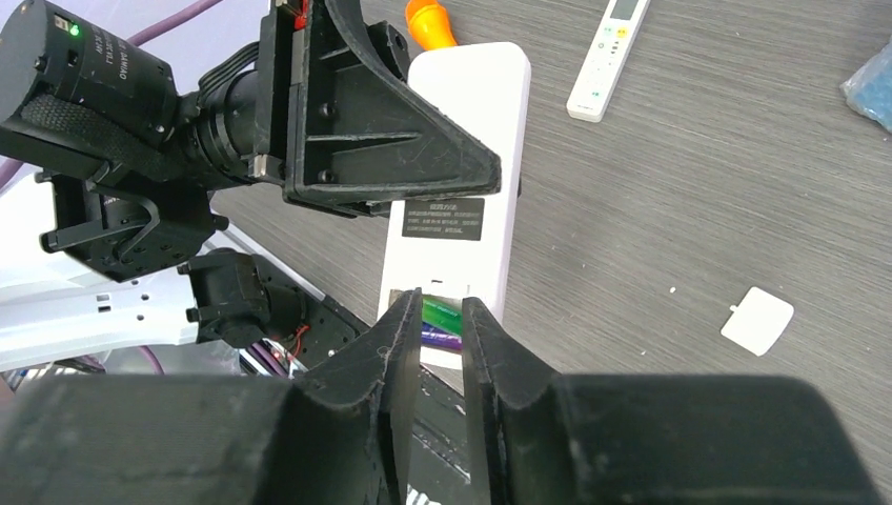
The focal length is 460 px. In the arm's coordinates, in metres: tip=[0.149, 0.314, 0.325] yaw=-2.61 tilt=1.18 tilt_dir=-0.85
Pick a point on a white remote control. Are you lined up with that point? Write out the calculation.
White remote control: at (608, 37)
Where the gripper would land if it went straight down: (579, 350)
Gap right in the image: about 0.052 m
Gap up in the image: about 0.308 m
Image right, in the arm's axes = (cos(yaw), sin(yaw)) = (cos(-2.61), sin(-2.61)) = (-0.862, -0.507)
Image up, in the arm's axes = (-sin(yaw), cos(yaw)) = (0.507, -0.862)
Move = gap right * image right + gap up * image up = 0.052 * (-0.862, -0.507) + 0.308 * (0.507, -0.862) = (0.111, -0.292) m
Target = tip + move = (0.149, 0.314) + (0.111, -0.292) = (0.260, 0.022) m
Distance to move = sqrt(0.111^2 + (-0.292)^2) = 0.312 m
Lined up (within 0.02 m)? 0.312 >= 0.02, so no
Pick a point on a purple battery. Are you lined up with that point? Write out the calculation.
Purple battery: at (434, 337)
Where the gripper would land if it went straight down: (579, 350)
Gap right in the image: about -0.017 m
Gap up in the image: about -0.007 m (measured in the arm's xy plane; from this camera angle, the point appears above the landing spot)
Image right, in the arm's axes = (cos(yaw), sin(yaw)) = (cos(-2.61), sin(-2.61)) = (-0.862, -0.507)
Image up, in the arm's axes = (-sin(yaw), cos(yaw)) = (0.507, -0.862)
Move = gap right * image right + gap up * image up = -0.017 * (-0.862, -0.507) + (-0.007) * (0.507, -0.862) = (0.011, 0.015) m
Target = tip + move = (0.149, 0.314) + (0.011, 0.015) = (0.160, 0.329) m
Distance to move = sqrt(0.011^2 + 0.015^2) = 0.019 m
Lined up (within 0.02 m)? 0.019 < 0.02, so yes
